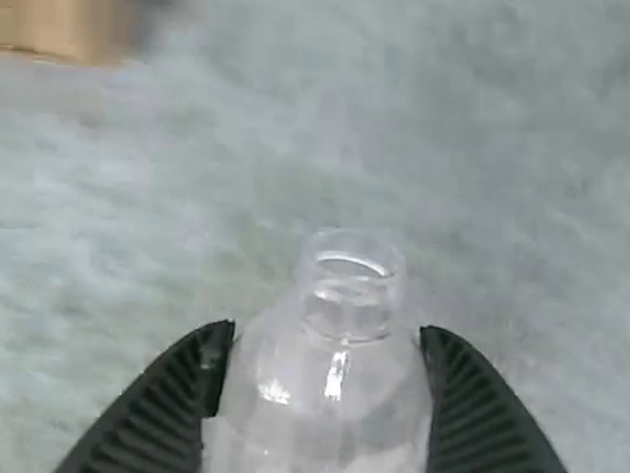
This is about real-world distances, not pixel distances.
Straight-line distance, the point at (197, 185) to the point at (84, 151): 37 millimetres.
From the lens, the point at (197, 185) is about 210 millimetres away.
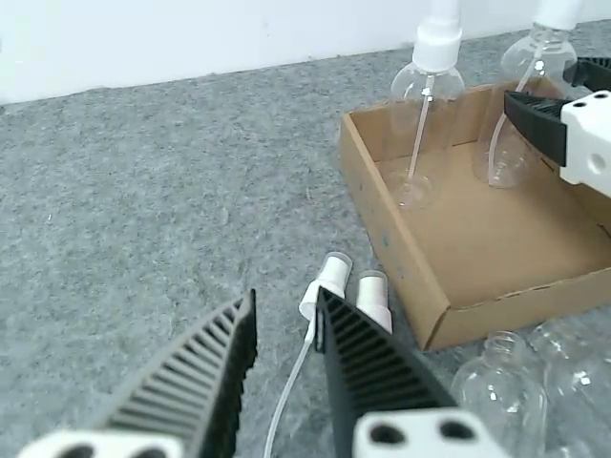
Straight-line distance, the tops near (372, 291) to the white wall near (192, 39): 325 millimetres.
From the lens, the point at (52, 33) is about 390 millimetres away.
